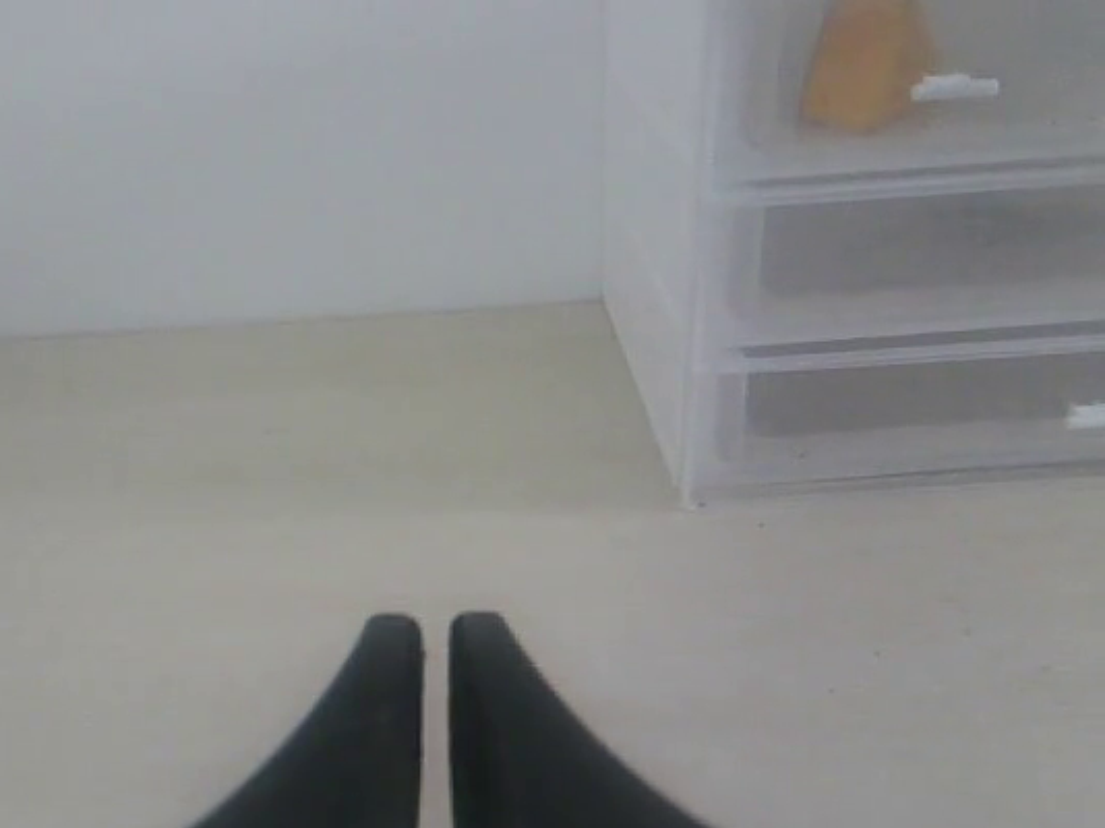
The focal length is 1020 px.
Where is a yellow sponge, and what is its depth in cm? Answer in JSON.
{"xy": [868, 69], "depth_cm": 39.8}
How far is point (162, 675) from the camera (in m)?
0.40
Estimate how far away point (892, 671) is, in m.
0.39
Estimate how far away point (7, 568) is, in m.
0.47
